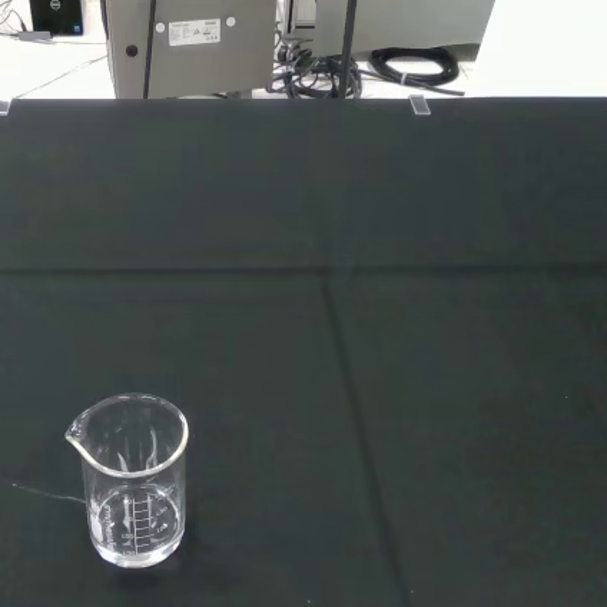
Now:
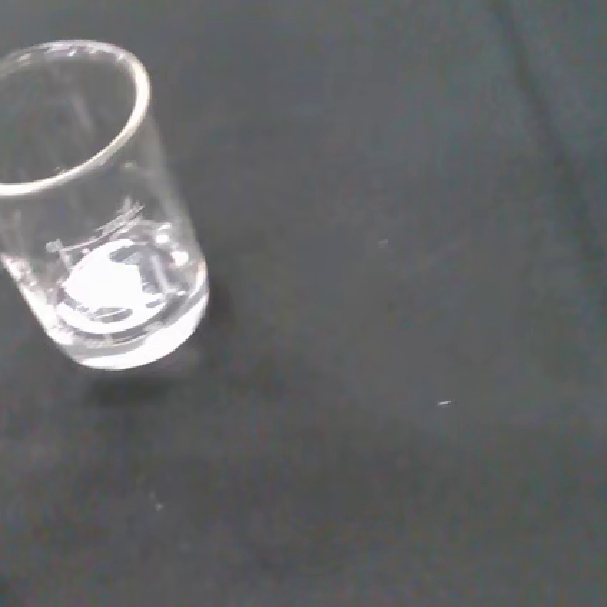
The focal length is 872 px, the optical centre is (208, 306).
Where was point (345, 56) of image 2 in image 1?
[259, 394]
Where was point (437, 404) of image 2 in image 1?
[304, 604]
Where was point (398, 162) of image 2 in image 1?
[287, 464]
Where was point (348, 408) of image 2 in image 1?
[259, 602]
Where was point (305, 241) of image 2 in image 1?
[236, 504]
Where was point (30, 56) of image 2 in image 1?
[126, 398]
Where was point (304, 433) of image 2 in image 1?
out of view
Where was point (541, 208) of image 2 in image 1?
[359, 502]
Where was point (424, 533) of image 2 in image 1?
out of view
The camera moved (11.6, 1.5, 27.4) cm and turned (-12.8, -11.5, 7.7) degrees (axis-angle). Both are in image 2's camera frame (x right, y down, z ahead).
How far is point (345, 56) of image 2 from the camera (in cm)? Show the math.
Match in image 1: (259, 394)
Lens distortion: small
Without the rotation = (259, 394) rotated by (12.8, 11.5, -7.7) degrees = (438, 178)
Parallax in y = 178 - 56 = 122 px
Pixels from centre = 178 - 306 = -128 px
Depth = (focal length * move down - pixels from centre * move ahead) / parallax = (872 * 1.5 - (-128) * 27.4) / 122 = (1308 - (-3507.2)) / 122 = 4815.2 / 122 = 39.5 cm
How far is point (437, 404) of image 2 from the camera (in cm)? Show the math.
Match in image 1: (304, 604)
Lens distortion: small
Without the rotation = (304, 604) rotated by (12.8, 11.5, -7.7) degrees = (505, 380)
Parallax in x = 505 - 437 = 68 px
Pixels from centre = 505 - 208 = 297 px
Depth = (focal length * move right - pixels from centre * move ahead) / parallax = (872 * 11.6 - 297 * 27.4) / 68 = (10115.2 - 8137.8) / 68 = 1977.4 / 68 = 29.1 cm
